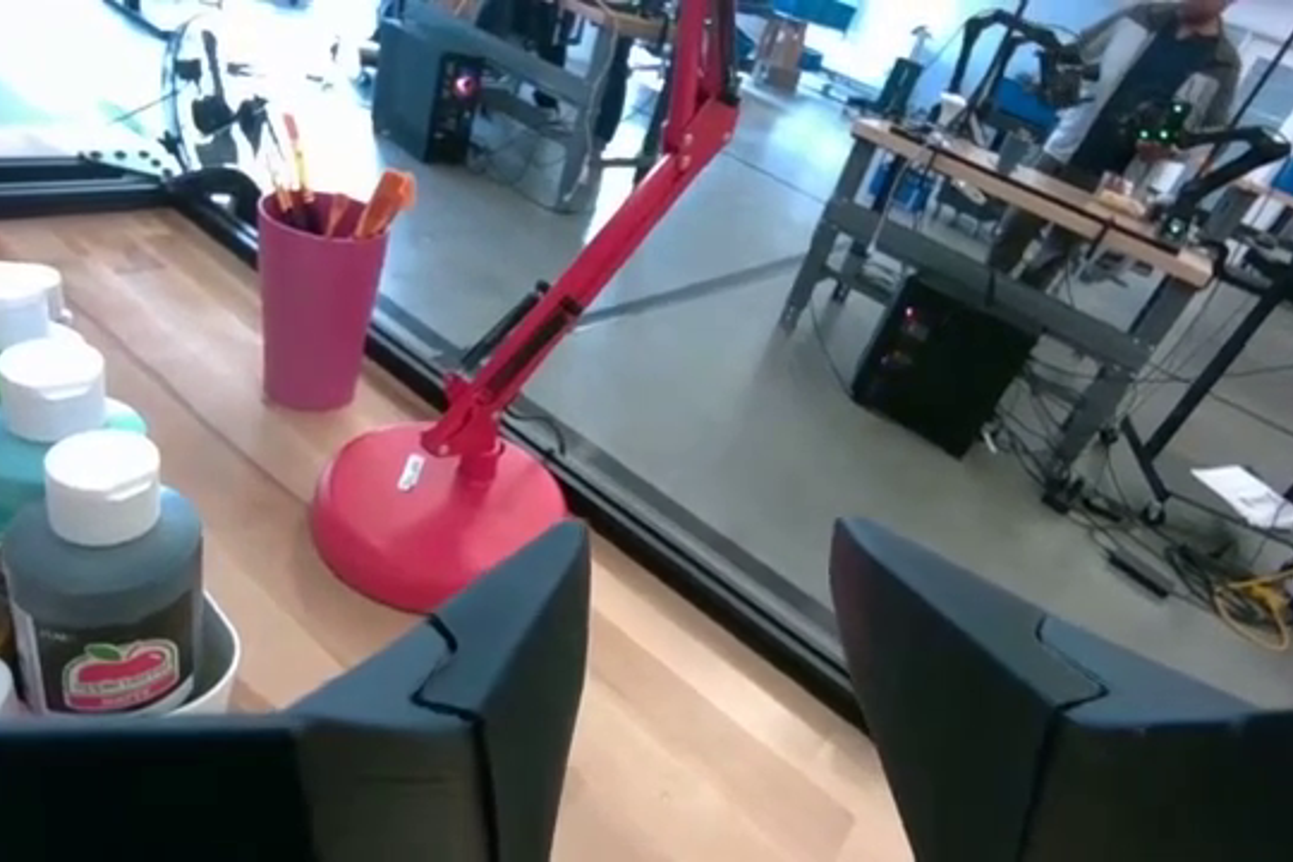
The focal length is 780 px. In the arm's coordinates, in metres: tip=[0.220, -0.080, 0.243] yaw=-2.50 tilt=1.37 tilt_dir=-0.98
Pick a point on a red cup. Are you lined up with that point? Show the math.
Red cup: pixel (319, 271)
Spot straight below the gripper: below the image
Offset right in the image ≈ -0.182 m
Offset up in the image ≈ 0.362 m
Image right, in the arm's axes = (cos(yaw), sin(yaw)) = (cos(-2.50), sin(-2.50)) = (-0.801, -0.598)
Image up, in the arm's axes = (-sin(yaw), cos(yaw)) = (0.598, -0.801)
Move = offset right * image right + offset up * image up = -0.182 * (-0.801, -0.598) + 0.362 * (0.598, -0.801) = (0.362, -0.181) m
Goal = tip + move = (0.220, -0.080) + (0.362, -0.181) = (0.582, -0.261) m
Length of the move = sqrt(0.362^2 + (-0.181)^2) = 0.405 m
Lined up (within 0.02 m)? 0.405 >= 0.02, so no
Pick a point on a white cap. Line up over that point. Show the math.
White cap: pixel (101, 463)
Spot straight below the gripper: below the image
Offset right in the image ≈ -0.146 m
Offset up in the image ≈ 0.092 m
Image right, in the arm's axes = (cos(yaw), sin(yaw)) = (cos(-2.50), sin(-2.50)) = (-0.801, -0.598)
Image up, in the arm's axes = (-sin(yaw), cos(yaw)) = (0.598, -0.801)
Move = offset right * image right + offset up * image up = -0.146 * (-0.801, -0.598) + 0.092 * (0.598, -0.801) = (0.172, 0.014) m
Goal = tip + move = (0.220, -0.080) + (0.172, 0.014) = (0.392, -0.066) m
Length of the move = sqrt(0.172^2 + 0.014^2) = 0.173 m
Already lined up (within 0.02 m)? 0.173 >= 0.02, so no
